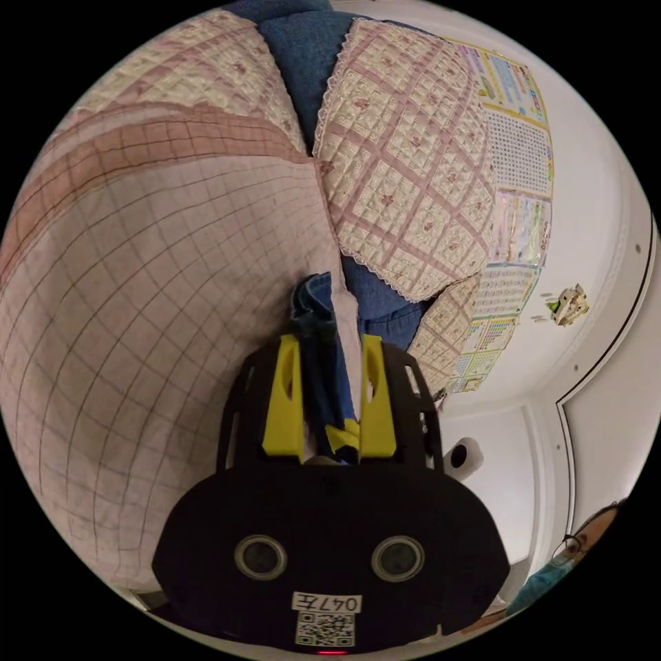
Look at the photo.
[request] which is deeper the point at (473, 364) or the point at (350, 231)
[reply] The point at (473, 364).
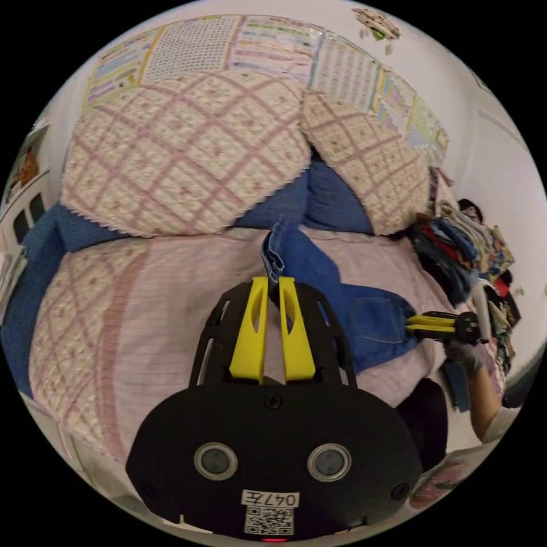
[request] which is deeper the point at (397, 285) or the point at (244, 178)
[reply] The point at (397, 285).
